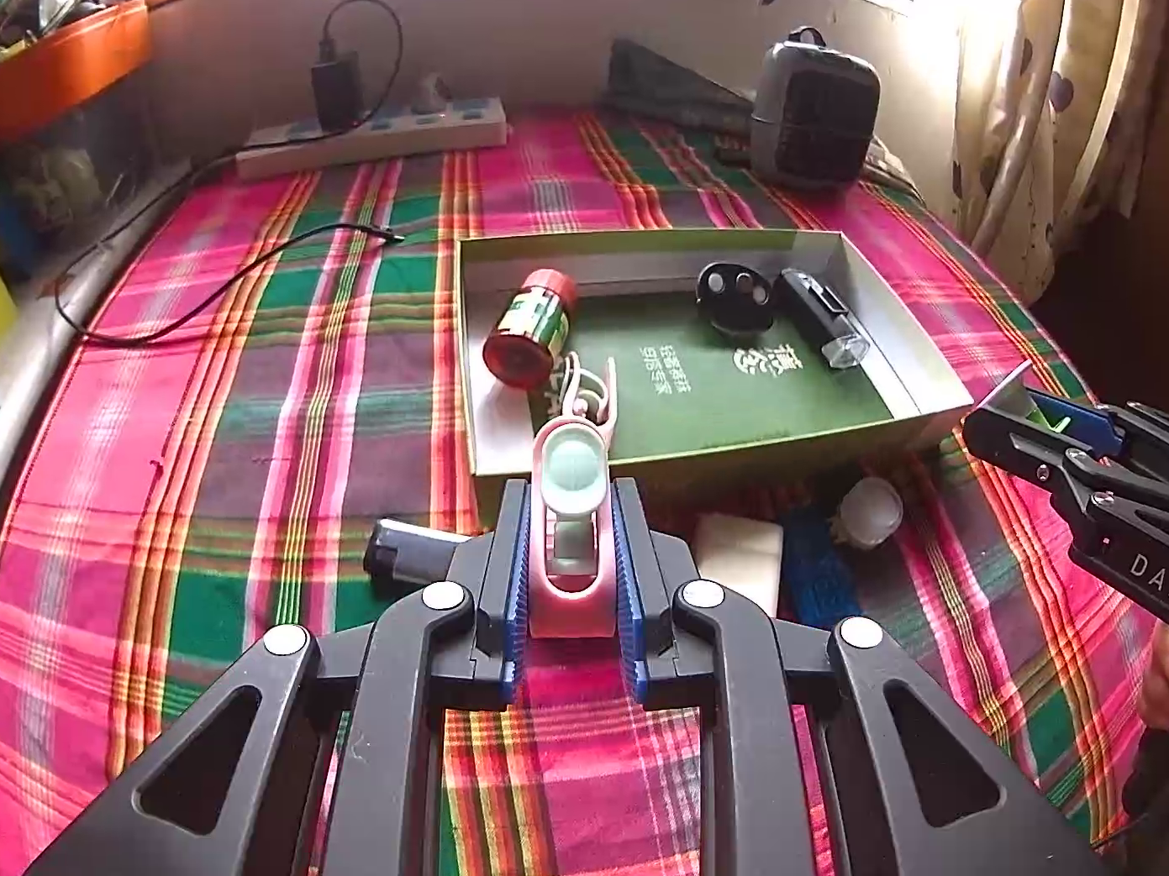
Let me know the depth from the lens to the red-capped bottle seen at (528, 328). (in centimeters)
21.7 cm.
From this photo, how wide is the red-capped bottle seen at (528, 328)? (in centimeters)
3.0 cm.
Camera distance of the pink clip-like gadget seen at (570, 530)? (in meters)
0.106 m.
